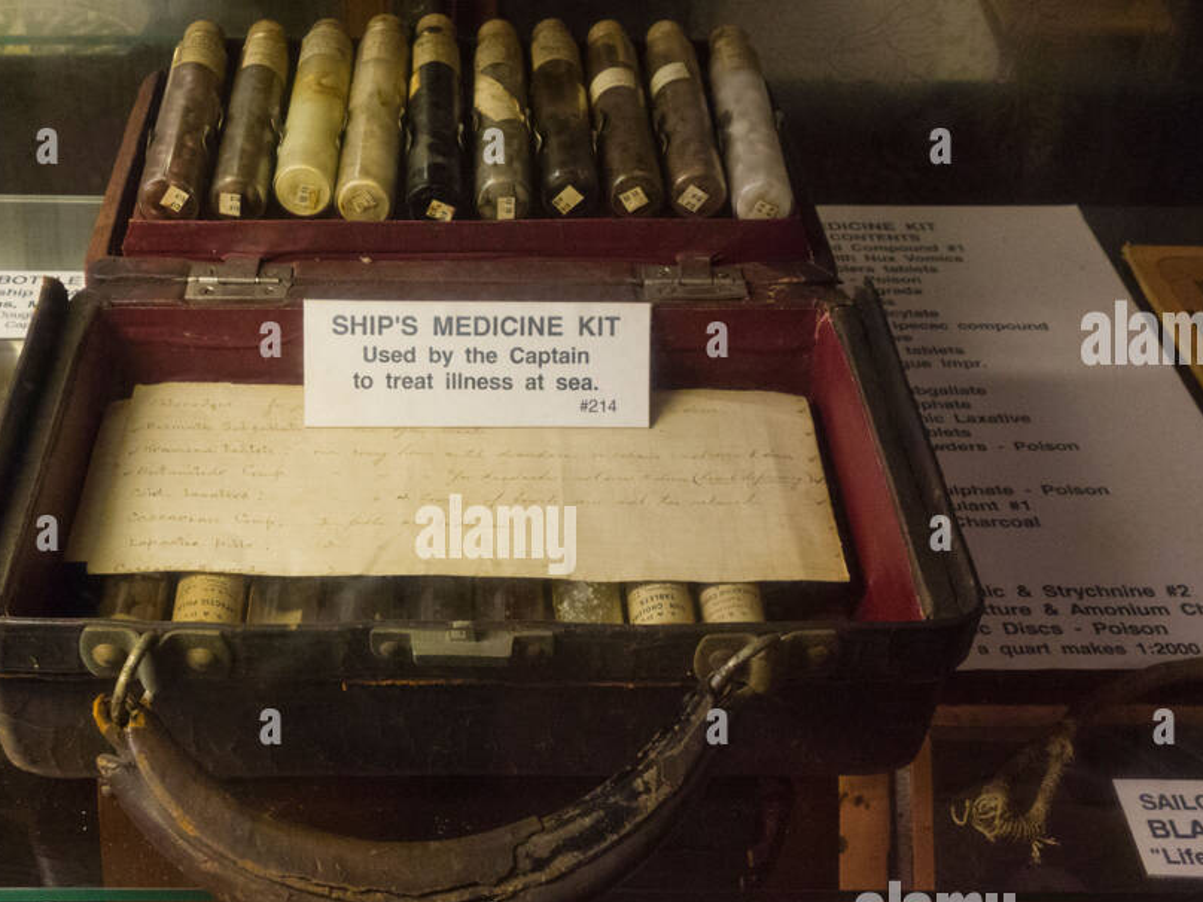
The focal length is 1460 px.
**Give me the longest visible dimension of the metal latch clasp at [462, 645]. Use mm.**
40 mm, roughly.

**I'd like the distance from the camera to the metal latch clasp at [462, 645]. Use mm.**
That's 315 mm.

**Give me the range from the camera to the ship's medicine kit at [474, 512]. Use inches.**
Approximately 15.0 in.

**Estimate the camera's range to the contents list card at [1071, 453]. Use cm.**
I'd say 47.1 cm.

